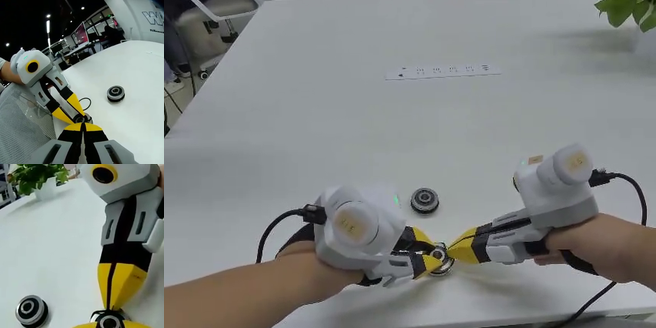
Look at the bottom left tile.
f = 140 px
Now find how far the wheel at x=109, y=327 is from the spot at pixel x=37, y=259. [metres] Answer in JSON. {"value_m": 0.19}
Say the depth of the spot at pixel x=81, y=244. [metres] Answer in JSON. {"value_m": 0.27}
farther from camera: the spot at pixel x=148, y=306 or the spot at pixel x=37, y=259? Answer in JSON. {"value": "spot at pixel x=37, y=259"}
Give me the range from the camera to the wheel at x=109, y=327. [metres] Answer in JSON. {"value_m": 0.12}
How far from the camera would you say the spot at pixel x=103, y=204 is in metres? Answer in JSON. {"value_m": 0.48}
